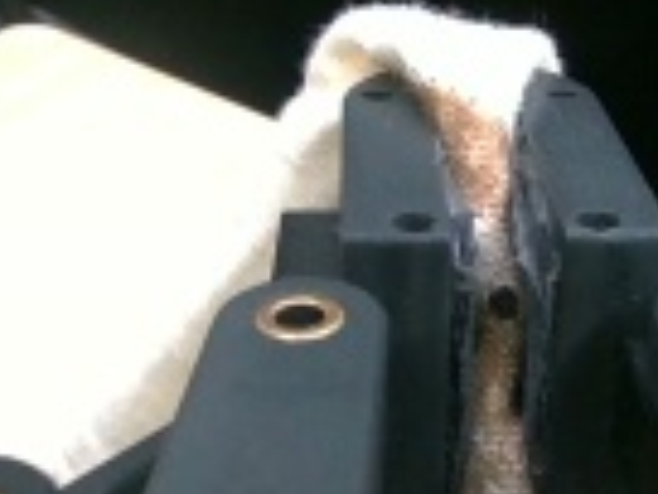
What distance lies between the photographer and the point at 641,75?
1107 mm

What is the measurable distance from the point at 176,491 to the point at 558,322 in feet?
0.118

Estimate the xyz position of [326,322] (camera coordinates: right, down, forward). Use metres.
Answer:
(0.000, 0.005, 0.076)

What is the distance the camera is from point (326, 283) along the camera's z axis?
3.15 inches

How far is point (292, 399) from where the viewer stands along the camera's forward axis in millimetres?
68

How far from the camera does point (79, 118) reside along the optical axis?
2.118 feet

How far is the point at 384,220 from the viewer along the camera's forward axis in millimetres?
84

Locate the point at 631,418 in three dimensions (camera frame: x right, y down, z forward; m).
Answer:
(0.024, 0.013, 0.083)

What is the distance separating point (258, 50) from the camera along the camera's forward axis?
1.385m

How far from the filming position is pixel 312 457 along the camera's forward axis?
0.206 ft

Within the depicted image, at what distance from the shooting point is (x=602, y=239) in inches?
3.18

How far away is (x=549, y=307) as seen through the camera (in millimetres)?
84

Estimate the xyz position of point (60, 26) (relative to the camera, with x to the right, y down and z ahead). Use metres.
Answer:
(-0.399, -0.331, 1.578)
